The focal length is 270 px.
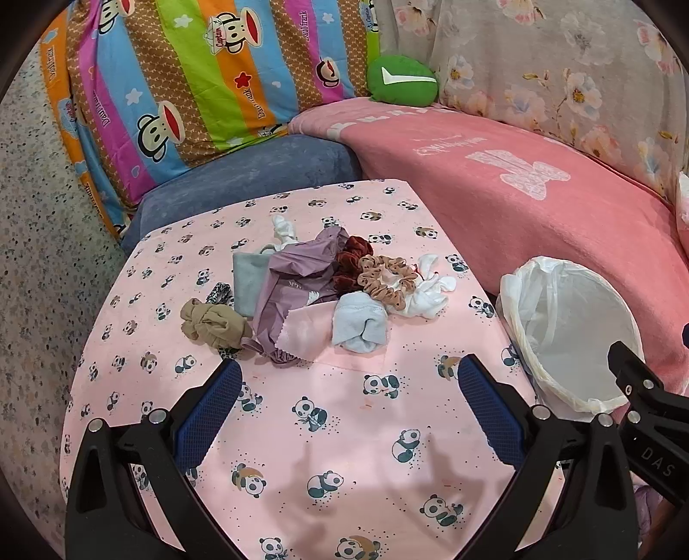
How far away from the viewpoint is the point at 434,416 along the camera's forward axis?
0.21m

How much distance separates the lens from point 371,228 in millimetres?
421

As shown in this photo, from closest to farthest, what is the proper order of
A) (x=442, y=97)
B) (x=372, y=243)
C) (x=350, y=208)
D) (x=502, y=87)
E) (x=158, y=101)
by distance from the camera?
(x=372, y=243) < (x=350, y=208) < (x=158, y=101) < (x=502, y=87) < (x=442, y=97)

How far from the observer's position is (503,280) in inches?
11.59

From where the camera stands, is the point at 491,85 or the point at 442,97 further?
the point at 442,97

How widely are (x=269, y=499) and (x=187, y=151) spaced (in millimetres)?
1050

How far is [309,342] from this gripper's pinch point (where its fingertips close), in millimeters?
133

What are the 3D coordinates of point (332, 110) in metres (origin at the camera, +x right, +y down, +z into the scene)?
(-0.076, -0.723, 0.944)

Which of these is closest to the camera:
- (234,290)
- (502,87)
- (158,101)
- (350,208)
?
(234,290)

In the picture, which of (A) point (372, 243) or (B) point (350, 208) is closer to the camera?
(A) point (372, 243)

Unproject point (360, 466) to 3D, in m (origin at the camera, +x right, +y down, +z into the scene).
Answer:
(0.008, 0.159, 0.189)

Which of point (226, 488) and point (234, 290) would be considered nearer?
point (226, 488)

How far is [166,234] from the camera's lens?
1.663 ft

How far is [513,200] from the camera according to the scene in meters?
0.41

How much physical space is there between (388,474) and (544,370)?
18.0 cm

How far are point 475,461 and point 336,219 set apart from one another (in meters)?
0.40

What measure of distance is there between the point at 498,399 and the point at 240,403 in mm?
247

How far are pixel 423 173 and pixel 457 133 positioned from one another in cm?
29.0

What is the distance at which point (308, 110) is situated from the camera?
0.97 m

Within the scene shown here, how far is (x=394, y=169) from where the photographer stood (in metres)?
0.64

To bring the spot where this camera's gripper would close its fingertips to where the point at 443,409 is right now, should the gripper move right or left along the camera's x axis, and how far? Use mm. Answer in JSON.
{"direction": "right", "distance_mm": 87}

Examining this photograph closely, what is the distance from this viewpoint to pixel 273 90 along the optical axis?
2.679ft

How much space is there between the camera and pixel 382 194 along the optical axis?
1.648ft

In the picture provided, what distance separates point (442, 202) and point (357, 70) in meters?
0.94

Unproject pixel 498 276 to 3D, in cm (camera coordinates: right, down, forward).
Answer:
(30.4, -1.2, 48.5)

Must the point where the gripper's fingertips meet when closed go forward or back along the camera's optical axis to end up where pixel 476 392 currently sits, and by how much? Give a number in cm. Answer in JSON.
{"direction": "back", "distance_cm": 4.1}

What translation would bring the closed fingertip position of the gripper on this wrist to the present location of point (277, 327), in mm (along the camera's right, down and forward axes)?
(-71, 8, 116)
